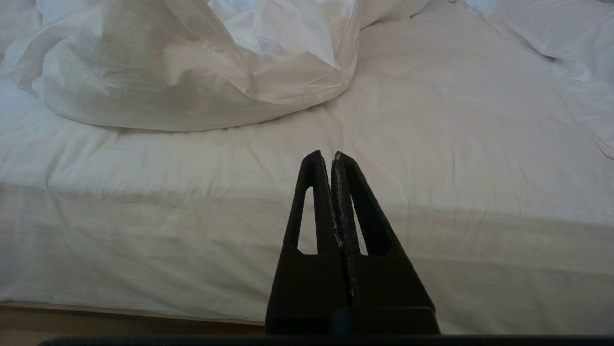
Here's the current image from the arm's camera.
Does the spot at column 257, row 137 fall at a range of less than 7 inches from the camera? no
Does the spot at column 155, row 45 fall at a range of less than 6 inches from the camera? no
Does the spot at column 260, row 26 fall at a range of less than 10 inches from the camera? no
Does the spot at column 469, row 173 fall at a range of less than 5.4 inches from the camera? no
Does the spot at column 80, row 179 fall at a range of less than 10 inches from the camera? no
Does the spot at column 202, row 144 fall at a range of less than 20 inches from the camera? yes
